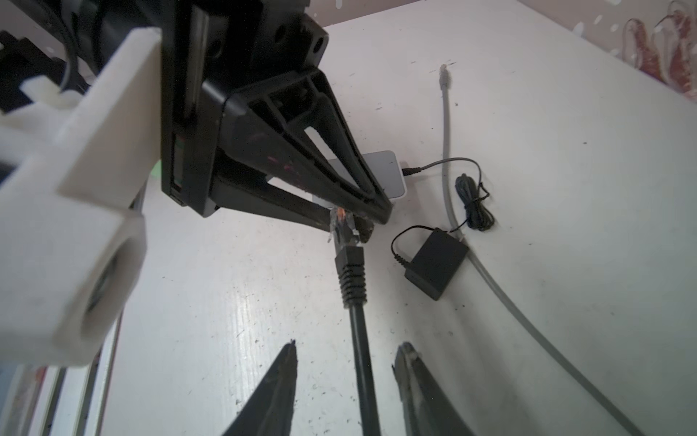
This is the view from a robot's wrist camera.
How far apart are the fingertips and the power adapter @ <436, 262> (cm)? 14.2
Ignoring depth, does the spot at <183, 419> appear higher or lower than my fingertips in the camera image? lower
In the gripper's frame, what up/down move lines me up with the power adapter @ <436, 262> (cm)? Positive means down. 4.3
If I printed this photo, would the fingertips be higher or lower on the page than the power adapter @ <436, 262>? lower
